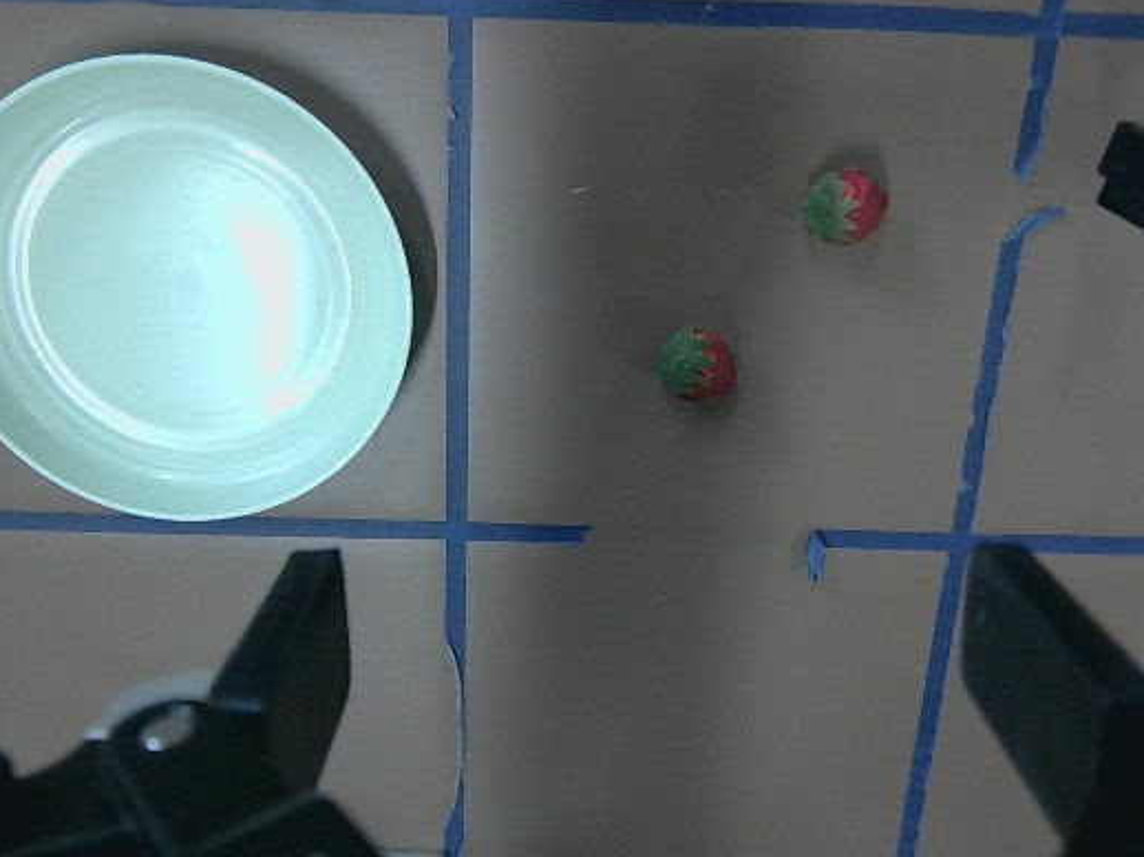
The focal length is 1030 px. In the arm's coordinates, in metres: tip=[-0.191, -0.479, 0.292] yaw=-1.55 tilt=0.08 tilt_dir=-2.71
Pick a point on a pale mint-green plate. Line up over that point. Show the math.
Pale mint-green plate: pixel (166, 272)
Spot straight below the gripper: (597, 223)
Gap right in the image ≈ -0.182 m
Gap up in the image ≈ -0.017 m
Image right, in the arm's axes = (cos(yaw), sin(yaw)) = (cos(-1.55), sin(-1.55)) = (0.021, -1.000)
Image up, in the arm's axes = (-sin(yaw), cos(yaw)) = (1.000, 0.021)
Move = gap right × image right + gap up × image up = -0.182 × (0.021, -1.000) + (-0.017) × (1.000, 0.021) = (-0.021, 0.182) m
Target = tip + move = (-0.191, -0.479) + (-0.021, 0.182) = (-0.212, -0.297) m
Distance to move = √((-0.021)² + 0.182²) = 0.183 m
Lined up before the move (within 0.02 m)? 0.183 ≥ 0.02, so no
